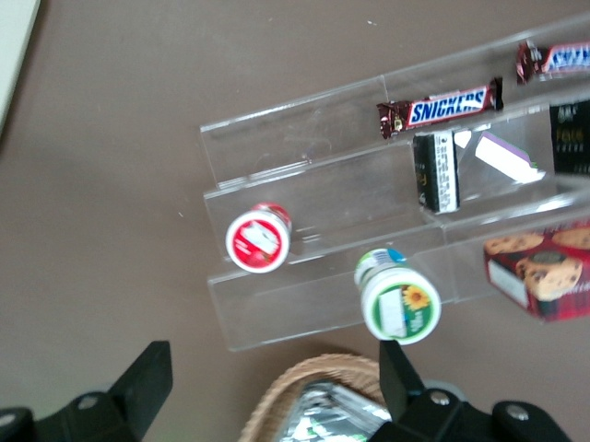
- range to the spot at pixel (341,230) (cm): 48.3
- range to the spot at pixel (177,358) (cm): 53.0
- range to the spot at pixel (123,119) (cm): 46.9
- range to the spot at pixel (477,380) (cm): 51.6
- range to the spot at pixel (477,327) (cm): 50.2
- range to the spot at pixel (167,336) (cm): 52.4
